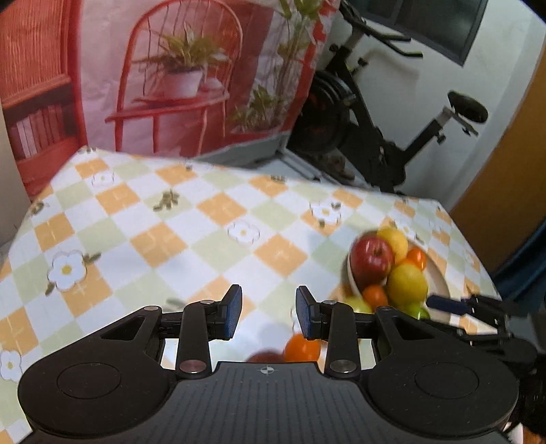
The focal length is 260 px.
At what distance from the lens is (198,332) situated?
8.0 centimetres

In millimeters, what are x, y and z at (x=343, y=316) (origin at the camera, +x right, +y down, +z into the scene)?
(29, 33, 91)

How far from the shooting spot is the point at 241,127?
39.23 inches

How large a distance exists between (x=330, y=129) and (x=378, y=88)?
1.375 feet

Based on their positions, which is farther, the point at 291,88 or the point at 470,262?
the point at 291,88

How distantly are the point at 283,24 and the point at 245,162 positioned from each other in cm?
67.4

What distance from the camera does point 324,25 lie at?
2.778 ft

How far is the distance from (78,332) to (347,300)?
0.946ft

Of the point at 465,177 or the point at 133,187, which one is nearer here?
the point at 133,187

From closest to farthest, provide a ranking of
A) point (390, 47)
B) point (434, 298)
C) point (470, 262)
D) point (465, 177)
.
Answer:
point (434, 298) < point (470, 262) < point (390, 47) < point (465, 177)

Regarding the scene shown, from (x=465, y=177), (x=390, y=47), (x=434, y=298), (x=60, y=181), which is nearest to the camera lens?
(x=434, y=298)

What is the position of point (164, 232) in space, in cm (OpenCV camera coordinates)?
(-13.0, 0.1, 30.6)

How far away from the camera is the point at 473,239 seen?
0.73 meters

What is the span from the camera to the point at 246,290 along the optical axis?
28.3 cm

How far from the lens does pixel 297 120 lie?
132.5cm

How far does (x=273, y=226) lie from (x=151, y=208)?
174mm

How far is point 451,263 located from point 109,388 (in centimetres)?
55.9

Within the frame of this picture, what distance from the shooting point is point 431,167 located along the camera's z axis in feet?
3.95

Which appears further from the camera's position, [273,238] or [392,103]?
[392,103]

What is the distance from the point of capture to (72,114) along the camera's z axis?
43.5 cm

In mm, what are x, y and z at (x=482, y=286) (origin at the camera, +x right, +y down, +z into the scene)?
(467, 119, 398)

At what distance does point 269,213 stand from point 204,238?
109 millimetres

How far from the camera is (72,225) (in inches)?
10.53
